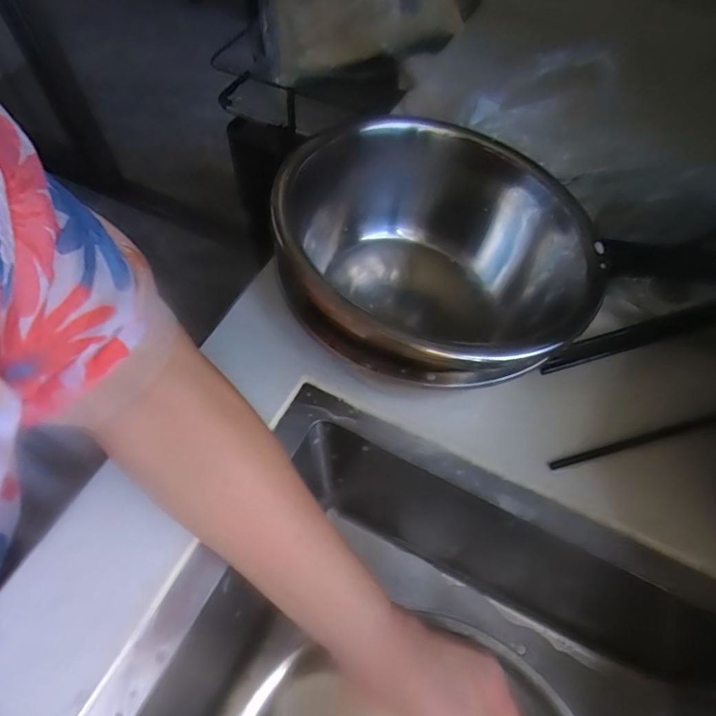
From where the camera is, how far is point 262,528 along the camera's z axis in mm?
258

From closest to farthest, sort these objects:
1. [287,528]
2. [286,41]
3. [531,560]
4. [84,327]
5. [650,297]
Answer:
1. [84,327]
2. [287,528]
3. [650,297]
4. [531,560]
5. [286,41]

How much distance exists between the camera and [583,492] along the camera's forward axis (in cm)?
32.2

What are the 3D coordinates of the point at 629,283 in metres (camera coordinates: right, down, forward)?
(0.215, -0.059, 0.383)

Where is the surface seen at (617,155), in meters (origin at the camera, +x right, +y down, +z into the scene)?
(0.244, -0.190, 0.456)

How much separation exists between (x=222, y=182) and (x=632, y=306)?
1.610 metres

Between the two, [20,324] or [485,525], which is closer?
[20,324]

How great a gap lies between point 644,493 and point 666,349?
110mm

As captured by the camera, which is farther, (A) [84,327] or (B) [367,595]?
(B) [367,595]

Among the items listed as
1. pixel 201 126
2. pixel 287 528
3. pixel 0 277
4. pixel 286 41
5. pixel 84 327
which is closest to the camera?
pixel 0 277

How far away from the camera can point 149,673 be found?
0.266 m

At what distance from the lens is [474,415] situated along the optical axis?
1.130 feet

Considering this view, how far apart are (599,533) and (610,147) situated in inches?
13.93

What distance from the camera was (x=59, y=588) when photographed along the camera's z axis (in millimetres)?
288

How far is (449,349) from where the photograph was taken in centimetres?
23.7

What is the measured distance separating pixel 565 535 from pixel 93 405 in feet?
0.953

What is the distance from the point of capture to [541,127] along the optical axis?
491 millimetres

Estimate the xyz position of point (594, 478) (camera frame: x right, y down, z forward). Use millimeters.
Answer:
(159, 81, 325)

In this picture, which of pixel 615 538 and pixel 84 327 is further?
pixel 615 538

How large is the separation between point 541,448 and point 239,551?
208mm

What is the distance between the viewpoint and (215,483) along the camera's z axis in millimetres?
255

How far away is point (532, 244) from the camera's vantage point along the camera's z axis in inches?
13.45

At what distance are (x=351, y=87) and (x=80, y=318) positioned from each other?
0.497m
